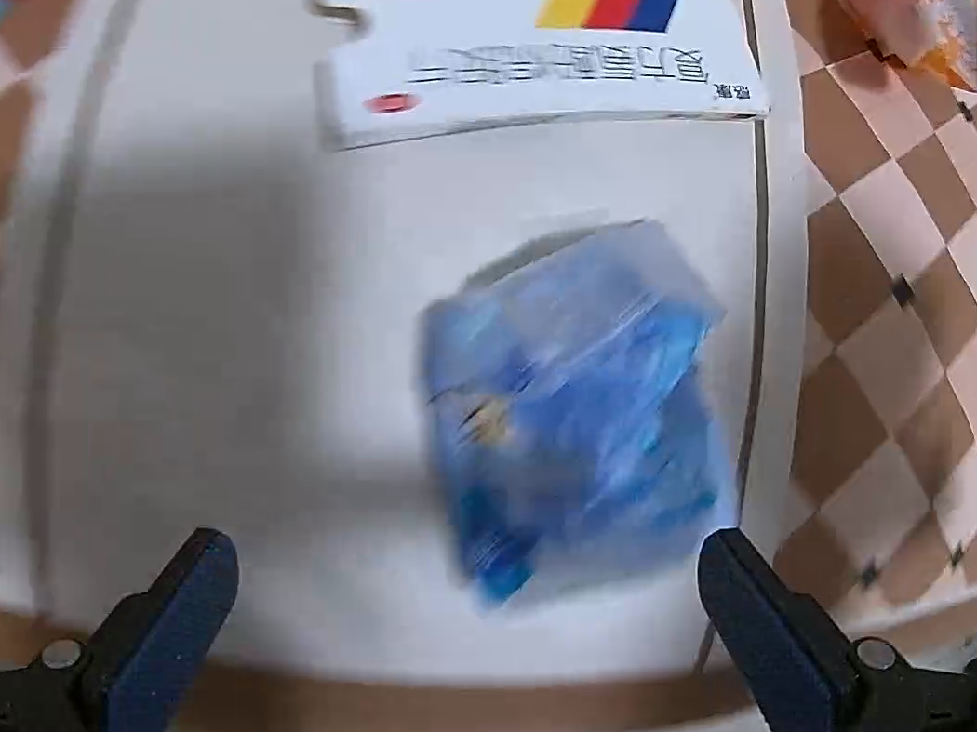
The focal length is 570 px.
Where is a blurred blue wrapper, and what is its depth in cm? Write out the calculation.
Position in the image: (573, 406)
Opposite edges: (429, 453), (702, 377)
Apparent span = sqrt((702 - 429)**2 + (453 - 377)**2) = 283 px
True span ~ 8.0 cm
Distance = focal length * true span / apparent span = 570 * 8.0 / 283 = 16.1 cm
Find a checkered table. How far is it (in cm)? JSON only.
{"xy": [917, 258], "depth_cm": 19.0}
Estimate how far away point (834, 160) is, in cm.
18.1
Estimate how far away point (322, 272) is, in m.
0.152
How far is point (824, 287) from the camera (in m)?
0.180
